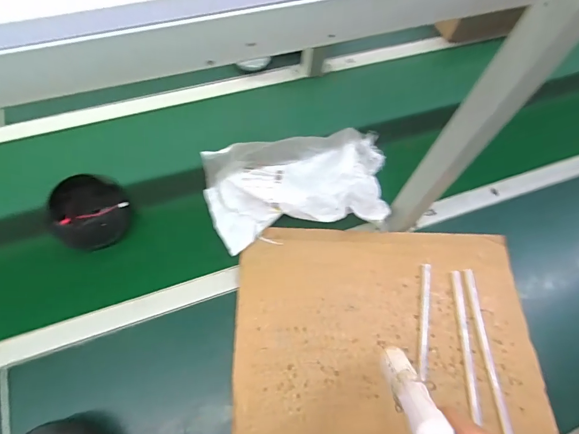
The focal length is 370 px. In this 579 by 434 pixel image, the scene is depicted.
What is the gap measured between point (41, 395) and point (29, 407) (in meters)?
0.021

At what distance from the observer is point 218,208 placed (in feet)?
2.192

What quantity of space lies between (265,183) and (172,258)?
27.6 centimetres

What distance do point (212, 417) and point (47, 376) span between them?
0.861 ft

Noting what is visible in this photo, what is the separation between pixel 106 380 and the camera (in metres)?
0.594

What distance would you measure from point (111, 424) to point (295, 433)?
26.2 centimetres

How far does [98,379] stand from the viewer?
0.590 m

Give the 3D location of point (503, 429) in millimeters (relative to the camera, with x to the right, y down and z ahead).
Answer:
(329, 327, 565)

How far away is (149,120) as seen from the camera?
103.0cm

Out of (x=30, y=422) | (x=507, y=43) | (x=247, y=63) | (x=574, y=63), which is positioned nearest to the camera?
(x=507, y=43)

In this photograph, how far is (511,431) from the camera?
56.0 cm

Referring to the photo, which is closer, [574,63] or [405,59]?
[405,59]

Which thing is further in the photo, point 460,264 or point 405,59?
point 405,59

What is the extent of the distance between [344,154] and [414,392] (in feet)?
1.370

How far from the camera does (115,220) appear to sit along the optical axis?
24.87 inches

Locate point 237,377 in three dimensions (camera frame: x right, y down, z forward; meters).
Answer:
(-0.082, 0.251, 0.574)

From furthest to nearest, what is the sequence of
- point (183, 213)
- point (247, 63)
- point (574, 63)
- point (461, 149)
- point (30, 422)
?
point (574, 63) → point (247, 63) → point (183, 213) → point (30, 422) → point (461, 149)

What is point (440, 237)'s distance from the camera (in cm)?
69.8

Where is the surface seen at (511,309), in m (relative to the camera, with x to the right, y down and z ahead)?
(0.390, 0.162, 0.645)

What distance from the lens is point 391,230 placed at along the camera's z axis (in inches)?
27.66

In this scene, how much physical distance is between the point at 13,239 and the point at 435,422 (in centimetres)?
74.7

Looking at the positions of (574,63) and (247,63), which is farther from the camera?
(574,63)

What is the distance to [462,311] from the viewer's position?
2.113 feet
